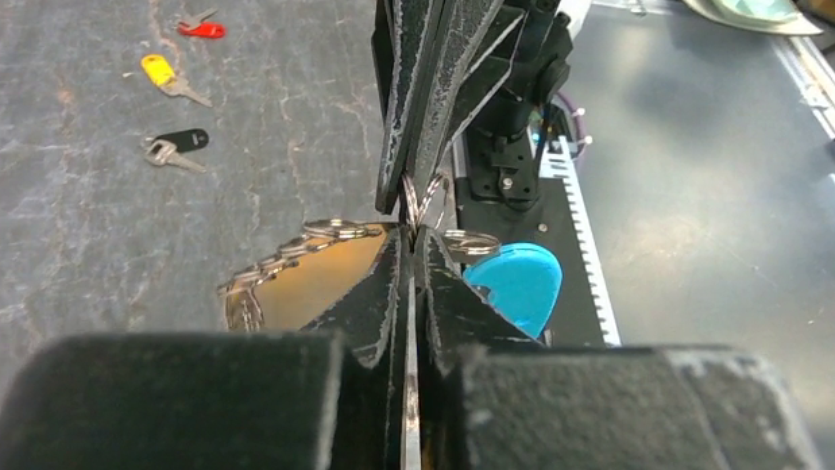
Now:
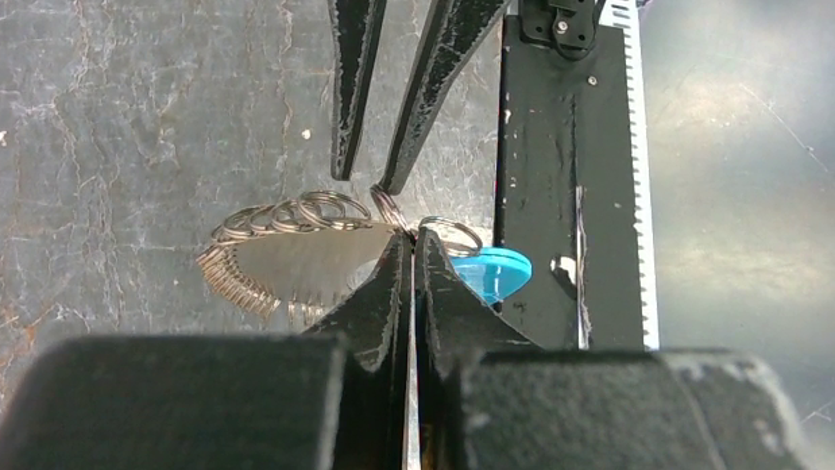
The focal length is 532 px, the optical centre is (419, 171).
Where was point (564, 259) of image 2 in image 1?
hidden
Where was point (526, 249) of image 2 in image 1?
hidden
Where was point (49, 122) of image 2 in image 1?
[16, 323]
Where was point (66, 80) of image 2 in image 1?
[38, 279]
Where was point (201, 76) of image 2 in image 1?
[173, 262]
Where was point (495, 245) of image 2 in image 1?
hidden
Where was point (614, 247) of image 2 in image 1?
hidden
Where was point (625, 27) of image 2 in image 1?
[564, 177]
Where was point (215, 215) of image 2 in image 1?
hidden
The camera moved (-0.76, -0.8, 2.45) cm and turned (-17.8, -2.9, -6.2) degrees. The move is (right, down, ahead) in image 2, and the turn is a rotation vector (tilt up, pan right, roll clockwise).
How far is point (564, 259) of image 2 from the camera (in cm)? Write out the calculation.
Same point in image 1: hidden, so can't triangulate
Depth ≈ 40.5 cm
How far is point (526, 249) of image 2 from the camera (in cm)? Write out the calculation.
Same point in image 1: hidden, so can't triangulate
Depth ≈ 40.3 cm
